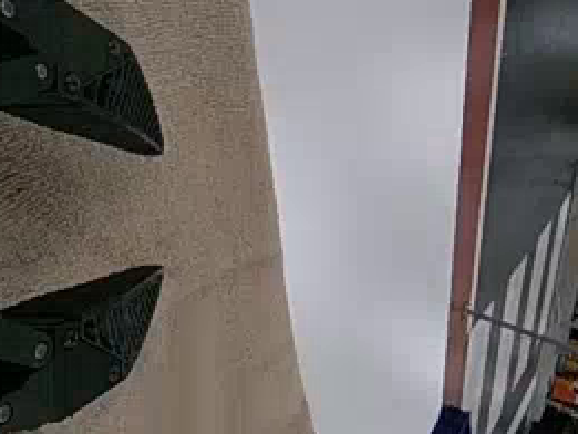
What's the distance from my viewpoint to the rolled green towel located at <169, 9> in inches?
not found
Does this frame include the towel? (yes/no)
yes
